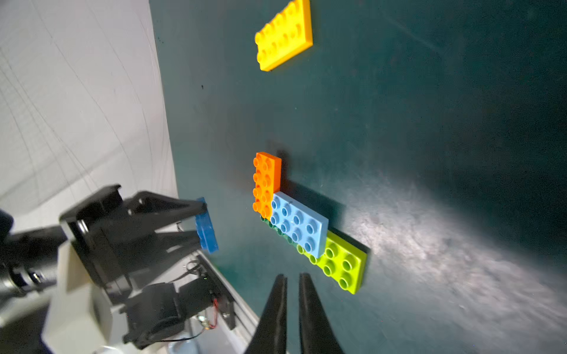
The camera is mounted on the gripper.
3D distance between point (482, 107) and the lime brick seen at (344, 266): 0.125 meters.
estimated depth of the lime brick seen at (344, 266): 0.156 meters.
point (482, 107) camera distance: 0.098 meters.
